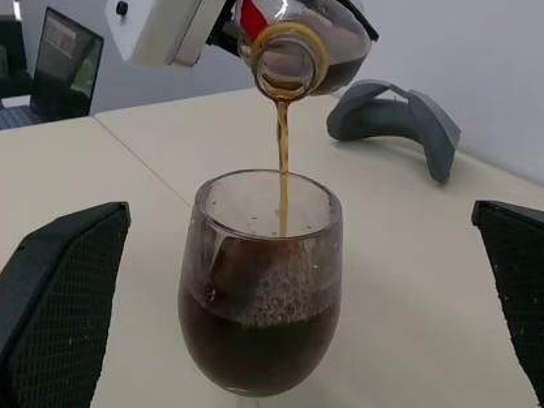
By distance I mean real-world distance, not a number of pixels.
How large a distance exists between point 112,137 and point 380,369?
0.429 metres

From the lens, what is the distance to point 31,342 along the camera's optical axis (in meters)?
0.062

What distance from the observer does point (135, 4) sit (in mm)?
175

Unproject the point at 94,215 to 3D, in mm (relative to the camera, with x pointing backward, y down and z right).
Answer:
(-88, 2, -30)

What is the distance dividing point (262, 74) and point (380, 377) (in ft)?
0.743

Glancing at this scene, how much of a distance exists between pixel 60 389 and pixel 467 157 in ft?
2.210

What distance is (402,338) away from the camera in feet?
1.230

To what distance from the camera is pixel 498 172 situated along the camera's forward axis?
25.35 inches

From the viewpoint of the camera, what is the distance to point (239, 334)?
200mm

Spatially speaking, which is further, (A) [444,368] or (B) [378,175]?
(B) [378,175]

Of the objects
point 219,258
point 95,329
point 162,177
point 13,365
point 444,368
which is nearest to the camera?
point 13,365

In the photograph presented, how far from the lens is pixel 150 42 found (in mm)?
173

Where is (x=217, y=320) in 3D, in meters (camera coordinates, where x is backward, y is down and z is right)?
(-0.201, 0.043, -0.021)

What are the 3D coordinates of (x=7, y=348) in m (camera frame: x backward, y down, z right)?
(-0.058, 0.016, -0.029)

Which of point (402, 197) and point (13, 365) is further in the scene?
point (402, 197)

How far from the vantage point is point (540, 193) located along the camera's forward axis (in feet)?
1.990

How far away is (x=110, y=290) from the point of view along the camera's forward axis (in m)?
0.091

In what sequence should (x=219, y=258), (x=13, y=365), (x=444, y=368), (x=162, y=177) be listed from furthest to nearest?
(x=162, y=177)
(x=444, y=368)
(x=219, y=258)
(x=13, y=365)

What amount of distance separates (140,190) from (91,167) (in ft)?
0.248

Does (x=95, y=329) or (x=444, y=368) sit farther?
(x=444, y=368)

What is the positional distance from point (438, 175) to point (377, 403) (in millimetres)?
333

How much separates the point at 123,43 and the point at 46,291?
0.448 feet

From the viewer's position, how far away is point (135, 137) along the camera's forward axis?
0.636 meters
